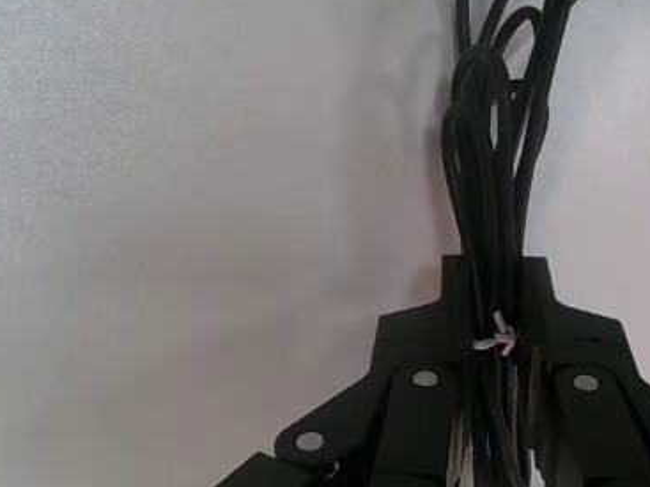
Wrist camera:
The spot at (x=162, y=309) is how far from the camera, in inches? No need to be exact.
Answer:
around 7 in
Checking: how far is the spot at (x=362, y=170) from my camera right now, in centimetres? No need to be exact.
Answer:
around 18 cm
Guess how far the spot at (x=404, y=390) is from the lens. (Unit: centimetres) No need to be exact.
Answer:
around 11 cm
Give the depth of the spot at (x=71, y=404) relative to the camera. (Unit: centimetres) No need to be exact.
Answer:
around 17 cm
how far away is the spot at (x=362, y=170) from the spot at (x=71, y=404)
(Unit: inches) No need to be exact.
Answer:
around 3 in
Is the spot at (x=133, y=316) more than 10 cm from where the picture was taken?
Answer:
yep
